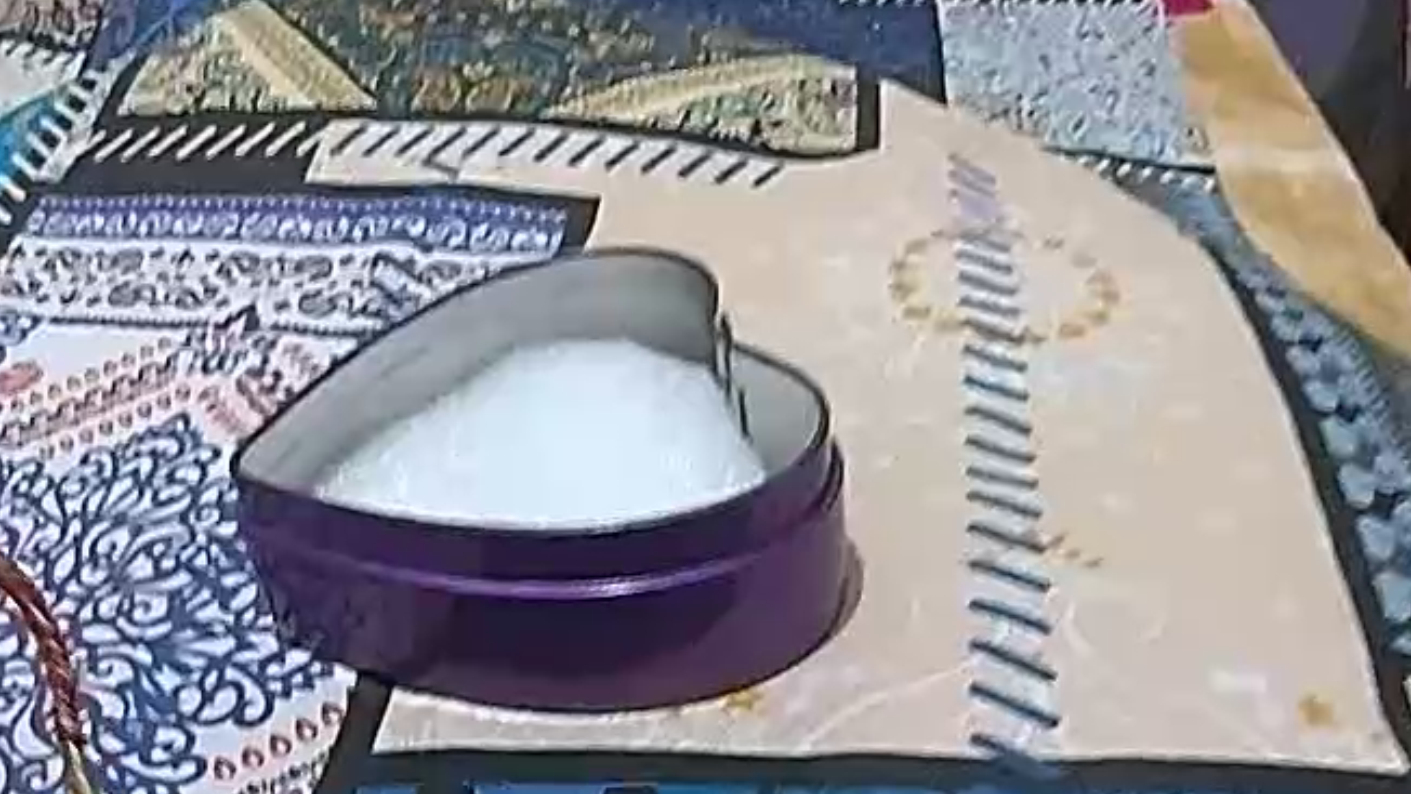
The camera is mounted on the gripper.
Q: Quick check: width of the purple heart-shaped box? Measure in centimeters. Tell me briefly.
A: Best guess: 9.9 cm.
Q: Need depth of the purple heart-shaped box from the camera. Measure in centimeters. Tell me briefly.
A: Approximately 19.8 cm.
